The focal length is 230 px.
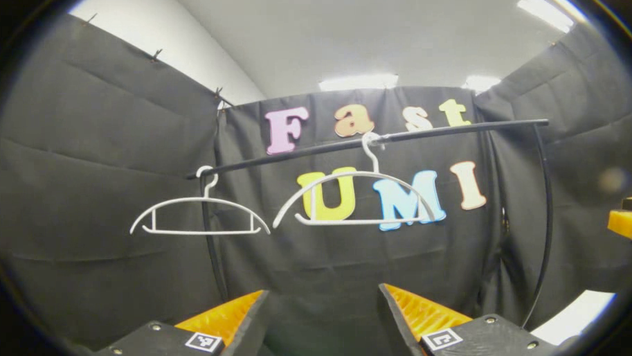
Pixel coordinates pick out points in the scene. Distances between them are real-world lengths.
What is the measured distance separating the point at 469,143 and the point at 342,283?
1.200 meters

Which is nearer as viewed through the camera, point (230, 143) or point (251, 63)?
point (230, 143)

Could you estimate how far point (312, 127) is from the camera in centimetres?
129.2

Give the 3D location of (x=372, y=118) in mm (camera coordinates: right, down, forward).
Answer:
(338, -408, 1269)

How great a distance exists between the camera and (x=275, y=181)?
4.066 ft

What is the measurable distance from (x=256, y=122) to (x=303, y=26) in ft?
4.788

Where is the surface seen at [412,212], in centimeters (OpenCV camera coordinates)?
(52.1, 21.2, 110.9)

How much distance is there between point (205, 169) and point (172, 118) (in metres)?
0.679

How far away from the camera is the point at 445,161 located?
1124mm

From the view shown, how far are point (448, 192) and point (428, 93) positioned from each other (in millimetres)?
761

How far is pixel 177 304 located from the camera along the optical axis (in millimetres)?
705

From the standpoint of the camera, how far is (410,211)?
1111 millimetres

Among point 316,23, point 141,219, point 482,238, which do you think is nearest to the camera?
point 141,219

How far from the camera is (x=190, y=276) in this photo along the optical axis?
86.0cm

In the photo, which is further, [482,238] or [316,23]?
[316,23]

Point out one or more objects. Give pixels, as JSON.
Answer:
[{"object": "black rail", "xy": [432, 132]}]

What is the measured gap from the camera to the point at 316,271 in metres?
1.067

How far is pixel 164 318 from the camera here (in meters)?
0.590
